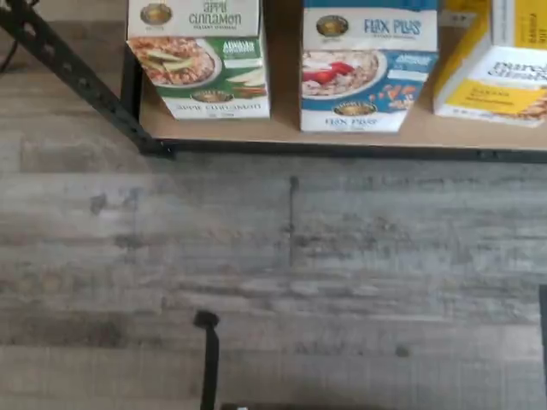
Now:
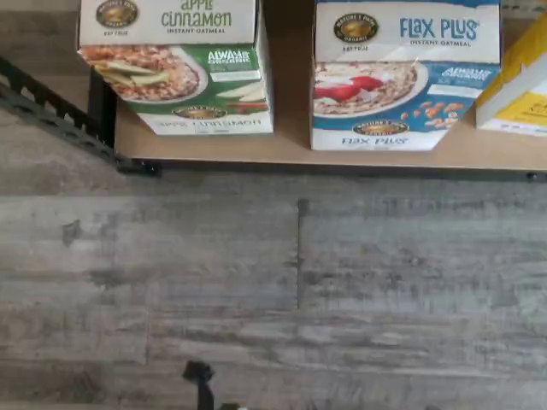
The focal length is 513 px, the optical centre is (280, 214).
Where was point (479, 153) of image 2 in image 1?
[436, 134]
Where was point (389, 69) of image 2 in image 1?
[357, 56]
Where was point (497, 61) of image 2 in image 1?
[434, 49]
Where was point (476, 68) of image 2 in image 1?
[420, 55]
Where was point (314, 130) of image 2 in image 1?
[302, 111]
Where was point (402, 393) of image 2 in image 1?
[377, 336]
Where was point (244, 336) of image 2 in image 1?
[244, 290]
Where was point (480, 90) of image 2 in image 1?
[426, 74]
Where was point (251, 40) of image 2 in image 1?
[256, 34]
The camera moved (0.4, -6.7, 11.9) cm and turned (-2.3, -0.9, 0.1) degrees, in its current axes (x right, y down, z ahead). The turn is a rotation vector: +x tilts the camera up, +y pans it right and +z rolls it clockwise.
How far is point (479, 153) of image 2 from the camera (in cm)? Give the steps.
Same point in image 1: (436, 134)
Lens distortion: small
Without the rotation = (436, 134) rotated by (2.3, 0.9, -0.1) degrees = (446, 112)
Disparity in y = 112 − 153 = -41 px
Pixels from centre = 112 − 214 = -102 px
Depth = (focal length × move down − pixels from centre × move ahead) / disparity = (513 × (-6.7) − (-102) × 11.9) / (-41) = (-3437.1 − (-1213.8)) / (-41) = -2223.3 / (-41) = 54.2 cm
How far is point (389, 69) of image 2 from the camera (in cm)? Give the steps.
Same point in image 1: (357, 56)
Lens distortion: small
Without the rotation = (357, 56) rotated by (2.3, 0.9, -0.1) degrees = (366, 33)
Disparity in y = 33 − 69 = -36 px
Pixels from centre = 33 − 214 = -181 px
Depth = (focal length × move down − pixels from centre × move ahead) / disparity = (513 × (-6.7) − (-181) × 11.9) / (-36) = (-3437.1 − (-2153.9)) / (-36) = -1283.2 / (-36) = 35.6 cm
